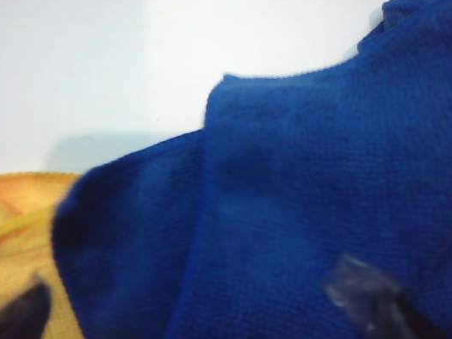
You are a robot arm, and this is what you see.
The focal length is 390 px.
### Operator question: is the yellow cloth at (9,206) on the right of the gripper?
no

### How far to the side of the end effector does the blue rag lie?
0.6 cm to the left

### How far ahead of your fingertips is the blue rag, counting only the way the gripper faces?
around 3.1 cm

